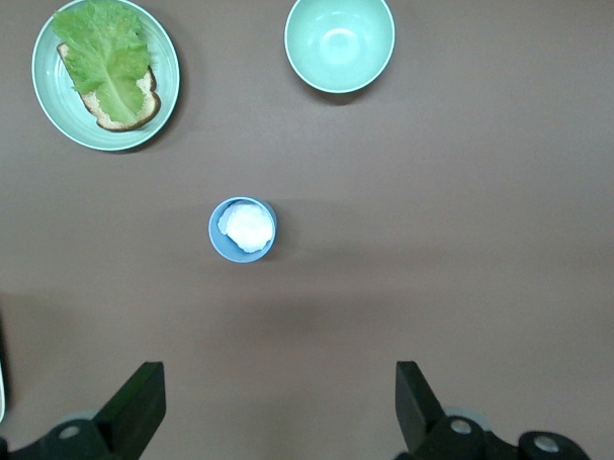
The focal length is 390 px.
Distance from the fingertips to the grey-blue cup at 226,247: 14 inches.
